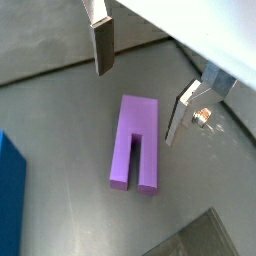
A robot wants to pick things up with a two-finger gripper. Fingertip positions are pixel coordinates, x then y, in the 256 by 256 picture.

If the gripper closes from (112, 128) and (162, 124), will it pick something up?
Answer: Yes

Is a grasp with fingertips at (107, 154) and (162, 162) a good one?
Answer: Yes

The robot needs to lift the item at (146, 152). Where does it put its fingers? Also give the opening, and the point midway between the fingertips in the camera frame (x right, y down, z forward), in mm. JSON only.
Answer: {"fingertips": [[109, 138], [163, 147]], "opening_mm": 74, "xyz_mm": [15, 14, 212]}

